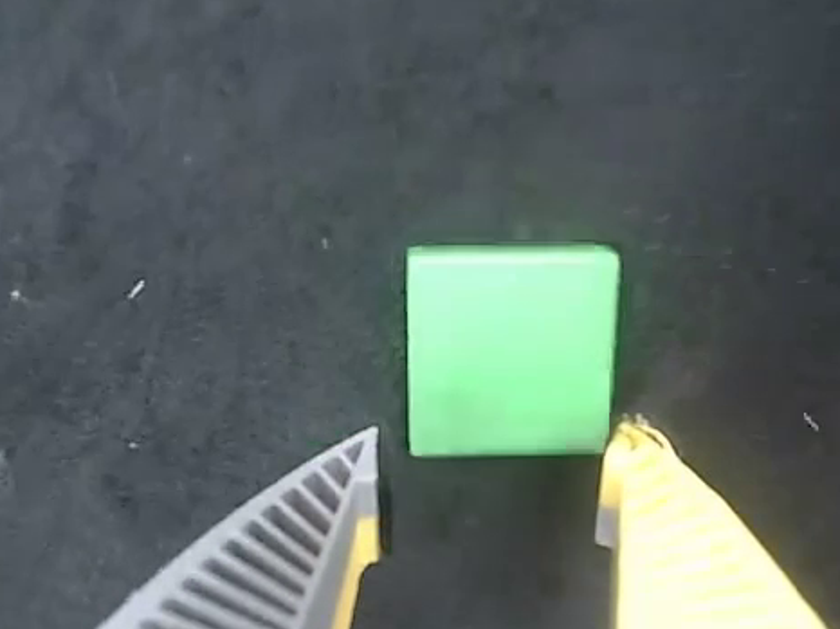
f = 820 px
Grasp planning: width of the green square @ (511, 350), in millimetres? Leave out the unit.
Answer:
35
